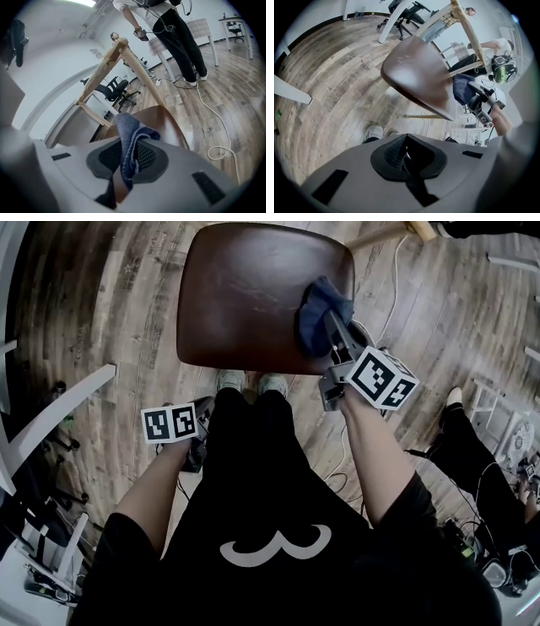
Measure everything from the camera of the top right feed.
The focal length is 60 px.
Compared with the seat at (417, 76), is the point at (380, 127) closer to the camera? nope
Which has the lower depth value, the point at (392, 94) or the point at (372, 134)? In the depth comparison of the point at (392, 94) and the point at (372, 134), the closer one is the point at (372, 134).
Tell me the distance between the camera and the point at (359, 56). The camera is separated from the point at (359, 56) by 15.8 inches.
Out of the point at (461, 133) and the point at (360, 108), which is closer in? Out of the point at (461, 133) and the point at (360, 108), closest to the camera is the point at (360, 108).
